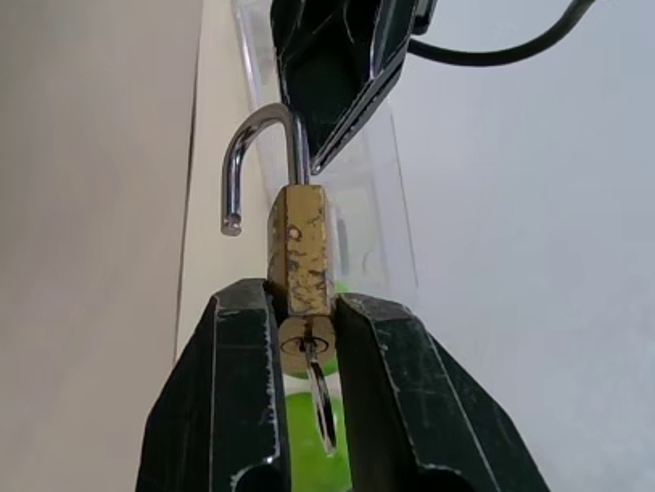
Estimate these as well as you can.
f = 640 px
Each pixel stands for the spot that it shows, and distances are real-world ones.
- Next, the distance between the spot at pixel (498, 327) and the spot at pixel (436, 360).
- ~619mm
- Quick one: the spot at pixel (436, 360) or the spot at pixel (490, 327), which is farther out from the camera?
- the spot at pixel (490, 327)
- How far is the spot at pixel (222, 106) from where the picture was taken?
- ~470mm
